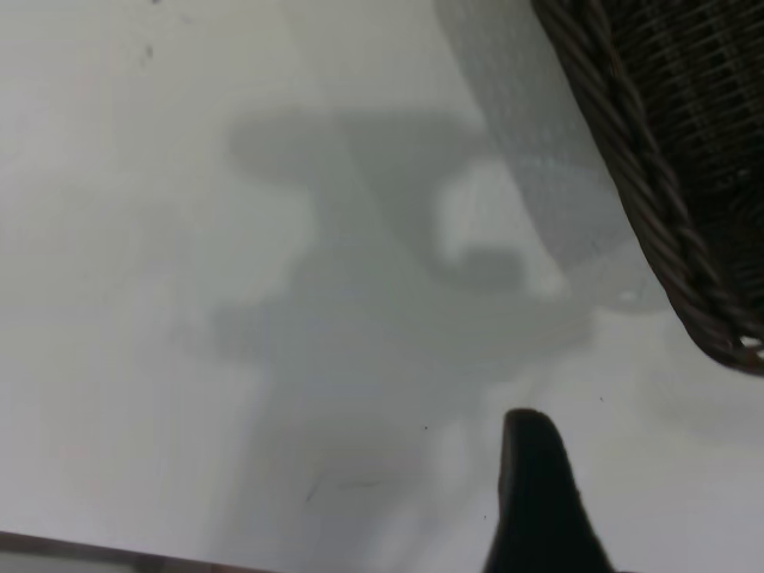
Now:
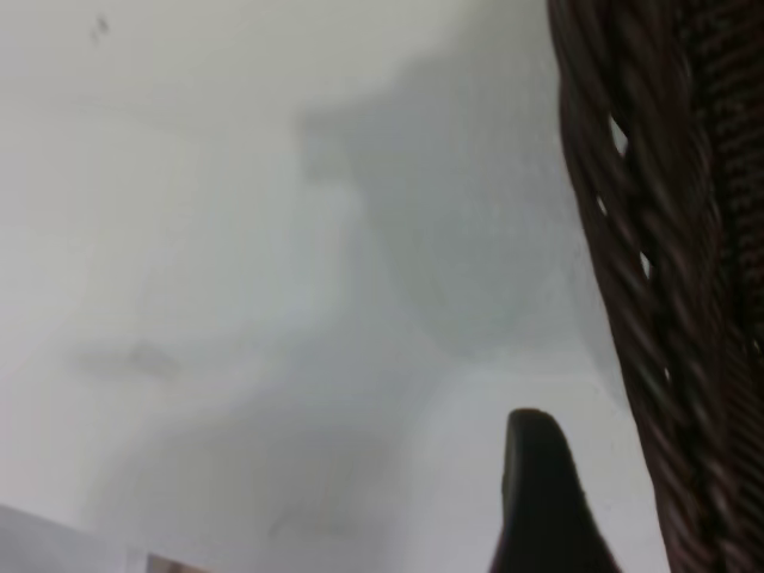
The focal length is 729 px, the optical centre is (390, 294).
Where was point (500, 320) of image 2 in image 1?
[484, 253]
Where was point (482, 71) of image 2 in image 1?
[436, 55]
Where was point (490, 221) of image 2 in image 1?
[461, 170]
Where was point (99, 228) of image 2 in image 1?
[143, 230]
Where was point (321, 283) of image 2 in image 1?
[334, 247]
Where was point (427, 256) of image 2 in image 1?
[417, 207]
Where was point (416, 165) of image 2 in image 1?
[398, 133]
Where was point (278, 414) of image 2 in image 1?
[308, 382]
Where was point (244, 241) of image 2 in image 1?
[267, 221]
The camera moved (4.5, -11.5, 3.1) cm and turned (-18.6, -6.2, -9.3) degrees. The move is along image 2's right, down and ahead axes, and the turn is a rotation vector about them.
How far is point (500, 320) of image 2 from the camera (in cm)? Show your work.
Match in image 1: (484, 253)
Lens distortion: small
With the camera's turn undone = (484, 253) rotated by (18.6, 6.2, 9.3) degrees = (602, 24)
Parallax in y = 24 - 320 = -296 px
Pixels from centre = 24 - 294 = -270 px
Depth = (focal length * move down - pixels from centre * move ahead) / parallax = (729 * (-11.5) - (-270) * 3.1) / (-296) = (-8383.5 - (-837)) / (-296) = -7546.5 / (-296) = 25.5 cm
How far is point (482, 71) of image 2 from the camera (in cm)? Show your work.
Match in image 1: (436, 55)
Lens distortion: small
With the camera's turn undone = (436, 55) rotated by (18.6, 6.2, 9.3) degrees = (601, -236)
Parallax in y = -236 - 71 = -307 px
Pixels from centre = -236 - 294 = -530 px
Depth = (focal length * move down - pixels from centre * move ahead) / parallax = (729 * (-11.5) - (-530) * 3.1) / (-307) = (-8383.5 - (-1643)) / (-307) = -6740.5 / (-307) = 22.0 cm
